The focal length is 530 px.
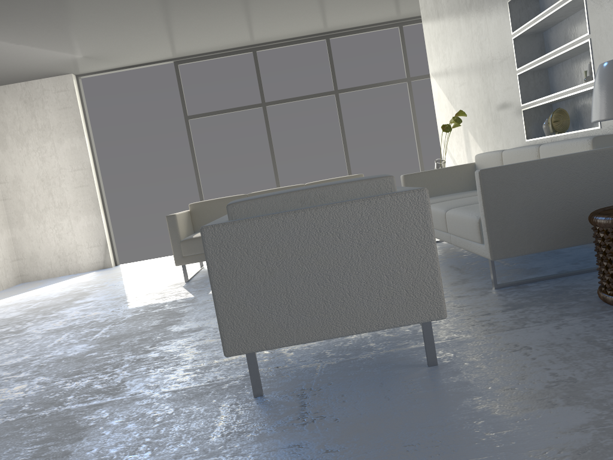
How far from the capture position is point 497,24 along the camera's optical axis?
156 inches

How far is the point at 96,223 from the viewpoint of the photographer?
6847 millimetres

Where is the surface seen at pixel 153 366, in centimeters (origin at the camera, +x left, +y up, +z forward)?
(67, -59, 232)

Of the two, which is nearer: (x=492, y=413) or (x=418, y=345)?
(x=492, y=413)

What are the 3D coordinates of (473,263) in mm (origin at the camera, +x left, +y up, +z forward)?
(-1030, -209, 3281)

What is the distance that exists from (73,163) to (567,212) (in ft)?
19.8

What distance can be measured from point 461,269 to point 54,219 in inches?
219

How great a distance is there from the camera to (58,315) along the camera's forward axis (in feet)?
13.2

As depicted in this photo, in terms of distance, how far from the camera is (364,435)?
1394mm

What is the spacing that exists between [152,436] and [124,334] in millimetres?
1511

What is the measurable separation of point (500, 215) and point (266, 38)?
4896 millimetres

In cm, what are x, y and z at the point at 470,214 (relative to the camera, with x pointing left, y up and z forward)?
(-84, 8, 273)

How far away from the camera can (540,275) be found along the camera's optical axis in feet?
8.93

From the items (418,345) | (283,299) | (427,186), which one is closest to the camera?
(283,299)

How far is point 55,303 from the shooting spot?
15.1 ft

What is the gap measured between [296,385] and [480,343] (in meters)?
0.68

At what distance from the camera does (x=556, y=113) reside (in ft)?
11.5

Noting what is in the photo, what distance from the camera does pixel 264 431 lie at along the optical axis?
1.51 m

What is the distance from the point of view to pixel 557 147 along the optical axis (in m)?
2.91

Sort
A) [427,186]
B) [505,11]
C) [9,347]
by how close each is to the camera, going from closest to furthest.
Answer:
[9,347] < [505,11] < [427,186]

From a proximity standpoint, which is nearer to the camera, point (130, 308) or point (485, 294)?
point (485, 294)

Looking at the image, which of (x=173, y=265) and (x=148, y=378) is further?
(x=173, y=265)

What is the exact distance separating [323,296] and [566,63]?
2.77m
